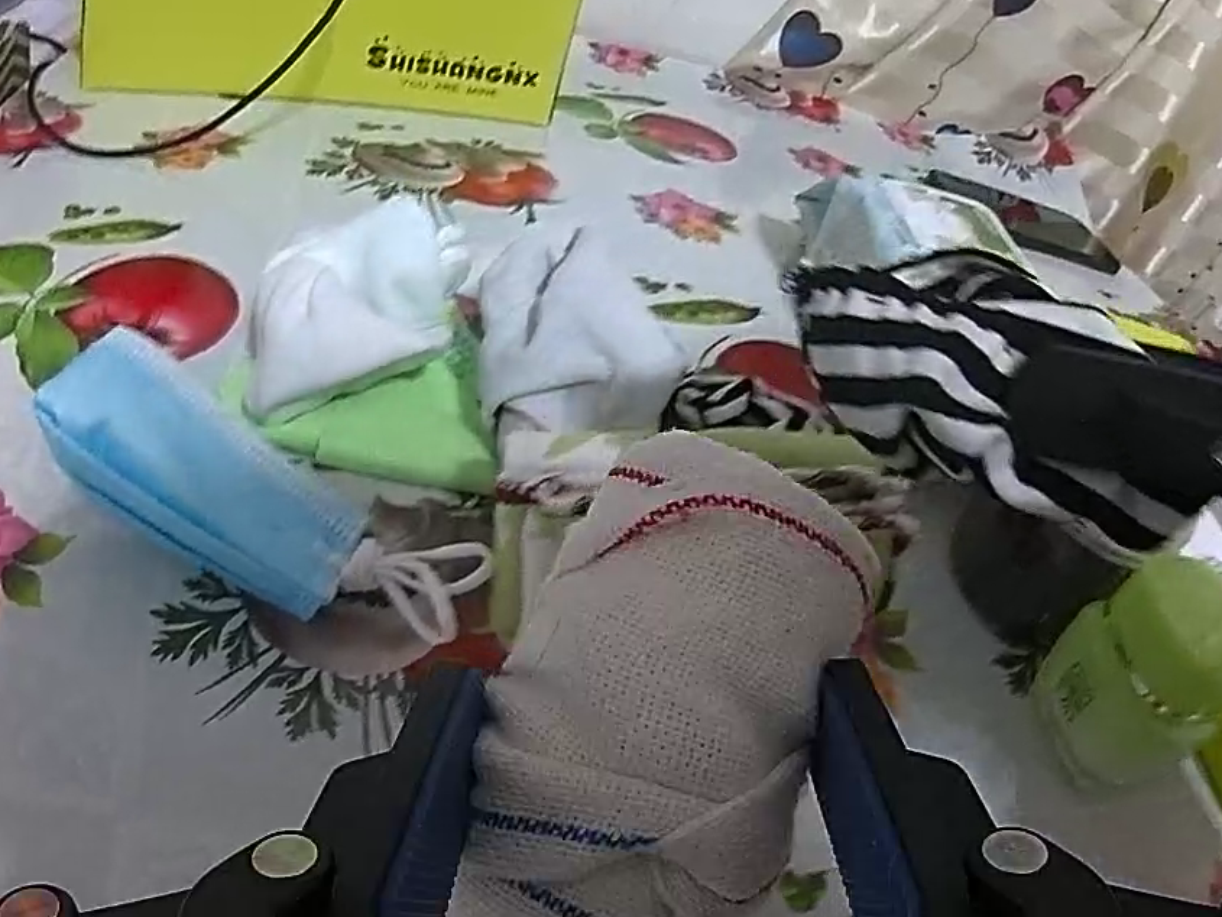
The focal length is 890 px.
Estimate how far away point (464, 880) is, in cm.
10.6
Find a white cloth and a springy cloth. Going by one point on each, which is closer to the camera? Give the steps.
White cloth: at (574, 344), depth ≈ 25.1 cm
Springy cloth: at (639, 755), depth ≈ 10.0 cm
Depths: 10.0 < 25.1
Answer: springy cloth
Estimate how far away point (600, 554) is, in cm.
11.6
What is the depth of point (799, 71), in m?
0.64
